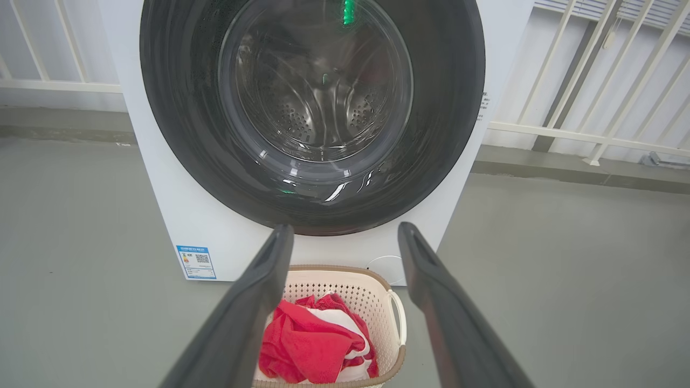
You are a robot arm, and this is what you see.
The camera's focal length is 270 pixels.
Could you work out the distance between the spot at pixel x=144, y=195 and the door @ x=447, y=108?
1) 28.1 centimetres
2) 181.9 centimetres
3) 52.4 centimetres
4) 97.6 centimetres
4) 97.6 centimetres
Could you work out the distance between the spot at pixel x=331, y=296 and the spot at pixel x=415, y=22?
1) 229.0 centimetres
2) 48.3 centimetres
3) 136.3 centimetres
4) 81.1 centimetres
2) 48.3 centimetres
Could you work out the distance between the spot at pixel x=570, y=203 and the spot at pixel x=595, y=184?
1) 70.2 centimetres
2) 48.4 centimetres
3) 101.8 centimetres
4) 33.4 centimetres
4) 33.4 centimetres
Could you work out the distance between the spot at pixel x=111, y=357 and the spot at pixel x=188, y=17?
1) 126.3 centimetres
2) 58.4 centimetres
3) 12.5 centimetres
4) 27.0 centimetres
2) 58.4 centimetres
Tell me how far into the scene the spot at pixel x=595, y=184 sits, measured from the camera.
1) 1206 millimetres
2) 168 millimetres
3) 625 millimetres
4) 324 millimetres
1) 1206 millimetres
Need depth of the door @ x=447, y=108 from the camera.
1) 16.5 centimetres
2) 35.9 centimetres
2) 35.9 centimetres
